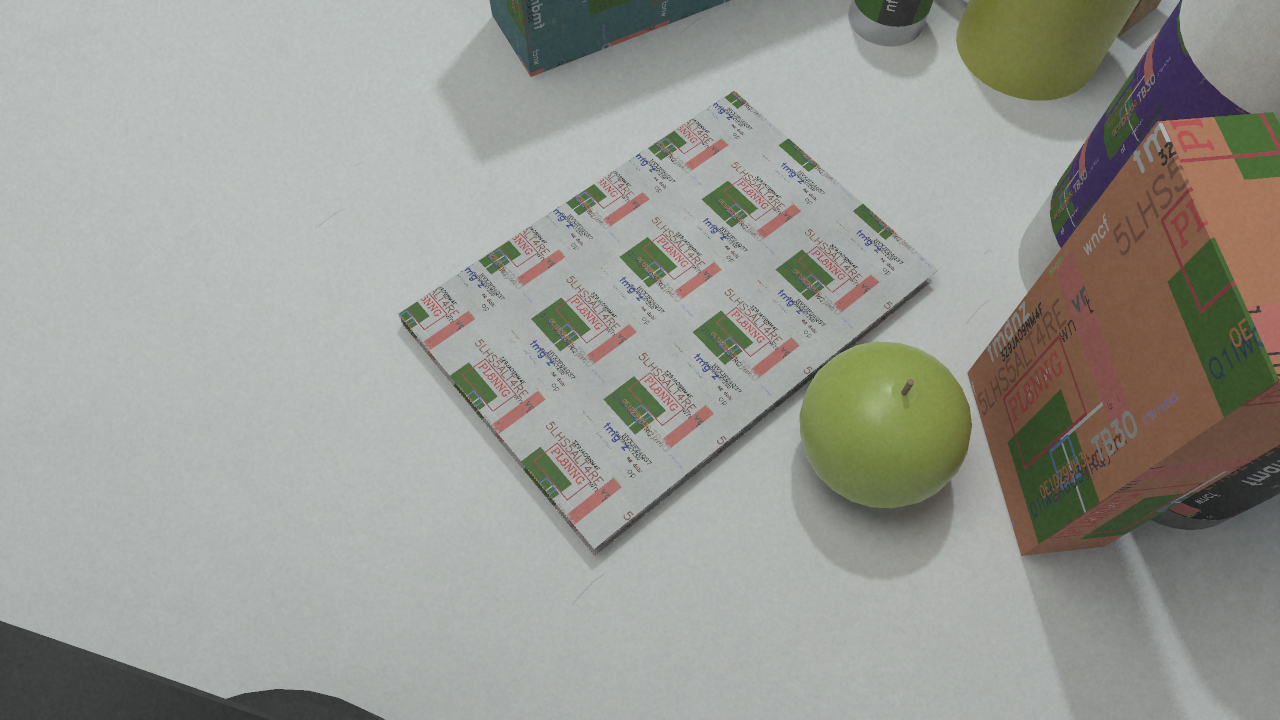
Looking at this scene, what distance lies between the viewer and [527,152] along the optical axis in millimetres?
503

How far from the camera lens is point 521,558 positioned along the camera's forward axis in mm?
406

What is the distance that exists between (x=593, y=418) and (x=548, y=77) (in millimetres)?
213

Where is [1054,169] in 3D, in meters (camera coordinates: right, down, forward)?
(0.221, -0.102, 0.504)

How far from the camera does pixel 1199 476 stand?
325 millimetres

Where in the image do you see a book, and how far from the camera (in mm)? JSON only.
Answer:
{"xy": [664, 313], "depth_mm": 448}

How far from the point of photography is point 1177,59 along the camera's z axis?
340mm

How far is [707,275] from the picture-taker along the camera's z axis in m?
0.458

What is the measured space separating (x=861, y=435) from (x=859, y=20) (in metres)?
0.280

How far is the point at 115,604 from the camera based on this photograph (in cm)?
39.5

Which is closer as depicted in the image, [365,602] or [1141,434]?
[1141,434]

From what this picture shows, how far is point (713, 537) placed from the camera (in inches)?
16.21

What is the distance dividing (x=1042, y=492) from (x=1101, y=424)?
58mm

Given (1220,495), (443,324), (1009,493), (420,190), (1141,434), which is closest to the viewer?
(1141,434)

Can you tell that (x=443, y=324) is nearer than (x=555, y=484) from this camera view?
No

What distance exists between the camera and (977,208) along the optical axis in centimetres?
49.2

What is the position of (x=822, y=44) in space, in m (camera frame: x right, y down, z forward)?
(0.105, -0.181, 0.541)

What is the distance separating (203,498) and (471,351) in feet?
0.437
